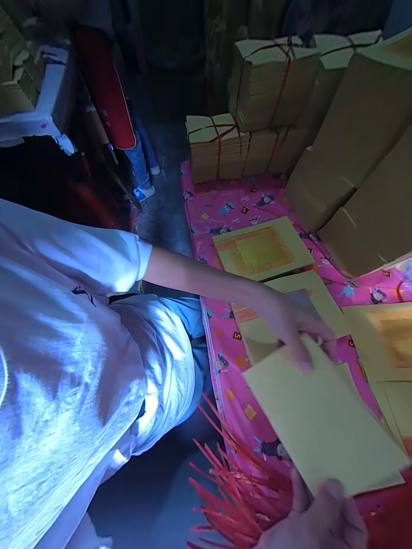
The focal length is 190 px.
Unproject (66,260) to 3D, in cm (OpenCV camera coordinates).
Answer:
(-17.6, -1.8, 23.7)

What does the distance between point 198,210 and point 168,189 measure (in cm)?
128.4

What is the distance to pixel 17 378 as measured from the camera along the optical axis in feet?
0.491

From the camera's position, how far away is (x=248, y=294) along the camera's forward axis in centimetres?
27.3

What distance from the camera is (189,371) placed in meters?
0.542

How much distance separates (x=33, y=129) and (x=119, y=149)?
727 mm

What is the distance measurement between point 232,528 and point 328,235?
62.3 centimetres

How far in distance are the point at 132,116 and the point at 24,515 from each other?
6.420 ft

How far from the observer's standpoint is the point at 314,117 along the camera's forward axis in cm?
48.2

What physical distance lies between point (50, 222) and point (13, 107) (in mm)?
803

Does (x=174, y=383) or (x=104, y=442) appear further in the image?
(x=174, y=383)

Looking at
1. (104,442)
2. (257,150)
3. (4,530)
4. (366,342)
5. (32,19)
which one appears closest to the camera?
(4,530)

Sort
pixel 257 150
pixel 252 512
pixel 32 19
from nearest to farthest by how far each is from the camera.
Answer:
pixel 252 512, pixel 257 150, pixel 32 19

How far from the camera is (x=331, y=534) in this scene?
0.205 meters

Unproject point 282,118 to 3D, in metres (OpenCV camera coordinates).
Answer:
(0.197, -0.402, 0.485)

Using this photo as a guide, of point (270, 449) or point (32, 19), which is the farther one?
point (32, 19)

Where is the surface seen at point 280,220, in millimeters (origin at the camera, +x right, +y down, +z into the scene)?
(210, -152, 530)

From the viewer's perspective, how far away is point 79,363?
8.37 inches

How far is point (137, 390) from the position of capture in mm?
318

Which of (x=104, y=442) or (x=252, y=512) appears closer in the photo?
(x=104, y=442)

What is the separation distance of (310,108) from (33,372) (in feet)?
2.330

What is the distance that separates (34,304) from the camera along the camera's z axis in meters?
0.187

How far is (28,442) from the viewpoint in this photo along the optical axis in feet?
0.522
